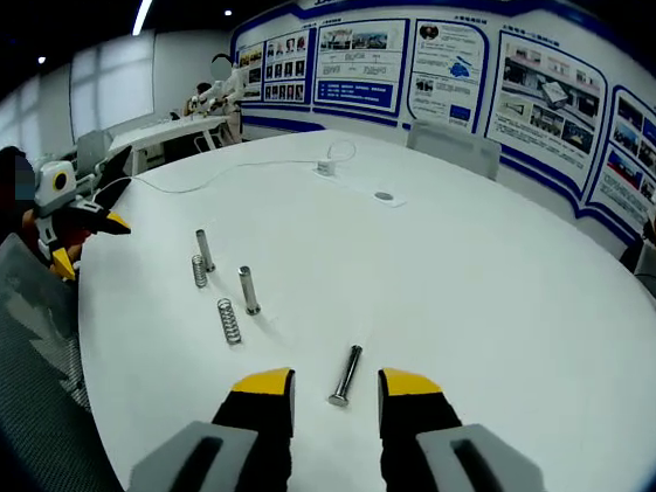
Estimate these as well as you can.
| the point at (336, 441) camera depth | 14.7 cm |
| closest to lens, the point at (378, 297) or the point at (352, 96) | the point at (378, 297) |
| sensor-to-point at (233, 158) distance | 71.2 cm |
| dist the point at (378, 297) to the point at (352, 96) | 259.9 cm |
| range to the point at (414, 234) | 39.9 cm |
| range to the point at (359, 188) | 54.1 cm |
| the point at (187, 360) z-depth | 19.1 cm |
